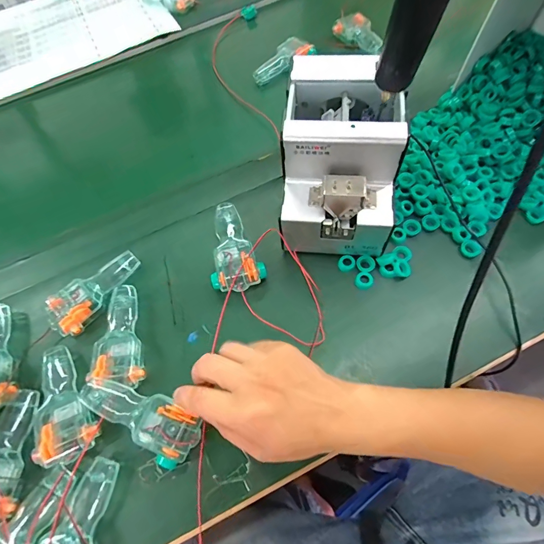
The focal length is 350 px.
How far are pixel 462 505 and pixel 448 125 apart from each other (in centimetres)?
52.0

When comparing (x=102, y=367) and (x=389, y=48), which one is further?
(x=102, y=367)

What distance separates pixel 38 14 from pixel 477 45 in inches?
37.55

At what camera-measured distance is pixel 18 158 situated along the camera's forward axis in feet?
3.810

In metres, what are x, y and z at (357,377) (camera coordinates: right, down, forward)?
(0.094, 0.115, 0.383)

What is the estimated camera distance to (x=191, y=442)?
14.12 inches

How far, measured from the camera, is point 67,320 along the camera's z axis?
42.0 cm

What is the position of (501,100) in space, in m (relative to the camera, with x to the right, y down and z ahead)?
(0.320, -0.239, 0.491)

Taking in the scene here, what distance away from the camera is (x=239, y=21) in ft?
2.560

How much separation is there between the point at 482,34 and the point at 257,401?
1.808 ft

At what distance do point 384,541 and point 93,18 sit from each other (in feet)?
3.681

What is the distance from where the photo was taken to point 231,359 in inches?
11.33

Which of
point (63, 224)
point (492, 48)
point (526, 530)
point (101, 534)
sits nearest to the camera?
point (101, 534)

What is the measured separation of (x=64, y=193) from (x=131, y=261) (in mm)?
1092

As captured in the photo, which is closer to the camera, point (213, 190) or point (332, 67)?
point (332, 67)

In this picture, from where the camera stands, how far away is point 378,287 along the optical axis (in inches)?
17.28

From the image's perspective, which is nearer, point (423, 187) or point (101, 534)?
point (101, 534)

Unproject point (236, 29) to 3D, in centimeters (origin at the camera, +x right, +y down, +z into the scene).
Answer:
(-8.0, -55.0, 79.8)

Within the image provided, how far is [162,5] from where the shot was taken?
77.4 centimetres

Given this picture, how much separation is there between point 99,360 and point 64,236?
3.777ft

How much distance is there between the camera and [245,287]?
428mm

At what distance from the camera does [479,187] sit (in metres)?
0.471

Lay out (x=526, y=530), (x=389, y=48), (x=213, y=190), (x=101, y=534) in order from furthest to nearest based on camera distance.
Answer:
(x=213, y=190)
(x=526, y=530)
(x=101, y=534)
(x=389, y=48)
